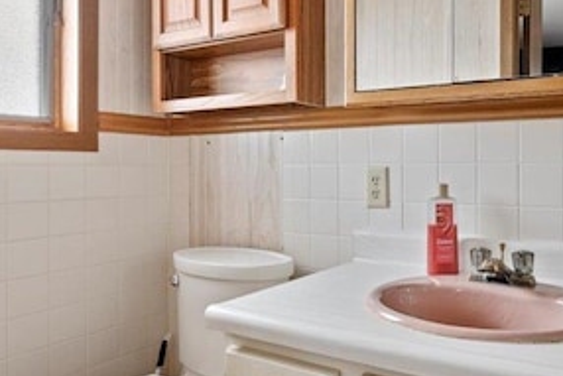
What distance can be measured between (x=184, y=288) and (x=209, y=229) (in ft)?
0.99

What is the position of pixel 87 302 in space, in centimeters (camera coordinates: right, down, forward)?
(-59, 36, 183)

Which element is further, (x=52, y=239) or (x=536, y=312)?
(x=52, y=239)

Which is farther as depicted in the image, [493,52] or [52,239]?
[52,239]

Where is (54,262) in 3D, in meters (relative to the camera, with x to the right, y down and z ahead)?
(-0.66, 0.22, 1.75)

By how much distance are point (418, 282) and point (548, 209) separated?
1.20ft

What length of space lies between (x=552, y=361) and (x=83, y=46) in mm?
1644

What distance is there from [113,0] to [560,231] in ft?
5.34

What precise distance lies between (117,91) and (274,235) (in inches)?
29.3

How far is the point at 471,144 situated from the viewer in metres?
1.24

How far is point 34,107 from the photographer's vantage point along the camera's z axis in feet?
5.89

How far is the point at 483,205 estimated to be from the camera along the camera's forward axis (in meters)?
1.22

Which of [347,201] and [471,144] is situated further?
[347,201]

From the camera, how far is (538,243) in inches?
43.8

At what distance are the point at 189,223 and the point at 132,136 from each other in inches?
14.8

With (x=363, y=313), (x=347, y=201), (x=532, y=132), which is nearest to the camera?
(x=363, y=313)

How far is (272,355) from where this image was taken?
3.23 feet

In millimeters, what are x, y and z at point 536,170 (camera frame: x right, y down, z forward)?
(628, -43, 1124)

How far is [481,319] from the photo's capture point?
106 cm

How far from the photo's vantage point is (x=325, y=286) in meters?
1.18

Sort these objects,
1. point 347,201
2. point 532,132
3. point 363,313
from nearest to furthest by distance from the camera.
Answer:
point 363,313 → point 532,132 → point 347,201

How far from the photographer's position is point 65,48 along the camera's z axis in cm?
179

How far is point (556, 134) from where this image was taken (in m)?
1.09
